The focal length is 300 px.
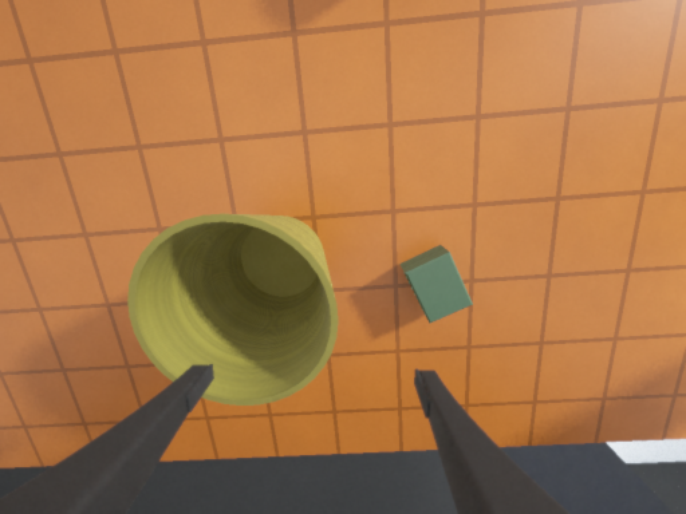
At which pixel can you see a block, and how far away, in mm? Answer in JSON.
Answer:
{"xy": [436, 283], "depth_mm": 190}

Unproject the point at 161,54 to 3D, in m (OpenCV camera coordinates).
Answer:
(-0.109, -0.122, 0.178)

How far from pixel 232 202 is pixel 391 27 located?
14.5 centimetres

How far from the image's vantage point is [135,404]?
0.818ft

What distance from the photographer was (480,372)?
0.765ft

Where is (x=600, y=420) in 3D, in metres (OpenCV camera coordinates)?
(0.212, 0.135, 0.243)

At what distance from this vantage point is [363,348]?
230mm

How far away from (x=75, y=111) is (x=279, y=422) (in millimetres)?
267

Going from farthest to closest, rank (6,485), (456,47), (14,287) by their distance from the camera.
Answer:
(6,485) > (14,287) > (456,47)

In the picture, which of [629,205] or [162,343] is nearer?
[162,343]

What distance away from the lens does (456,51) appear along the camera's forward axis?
174 millimetres

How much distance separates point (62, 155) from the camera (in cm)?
19.5

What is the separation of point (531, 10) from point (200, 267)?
236 millimetres

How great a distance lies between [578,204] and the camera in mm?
197

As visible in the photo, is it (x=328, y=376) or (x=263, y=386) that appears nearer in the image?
(x=263, y=386)

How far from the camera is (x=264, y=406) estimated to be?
0.809ft

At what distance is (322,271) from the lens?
0.382 ft

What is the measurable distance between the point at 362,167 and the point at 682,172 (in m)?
0.205

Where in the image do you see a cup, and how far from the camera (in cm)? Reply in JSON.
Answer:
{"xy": [236, 304], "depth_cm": 18.7}
